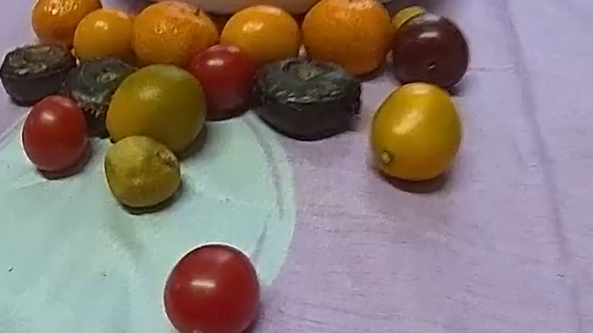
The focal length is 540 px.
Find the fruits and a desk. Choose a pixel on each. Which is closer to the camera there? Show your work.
Fruits: at (229, 75), depth ≈ 22.8 cm
Desk: at (589, 206), depth ≈ 20.1 cm
Comparison: 20.1 < 22.8
Closer to the camera: desk
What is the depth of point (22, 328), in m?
0.168
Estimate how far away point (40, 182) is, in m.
0.215
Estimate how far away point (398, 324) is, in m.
0.170
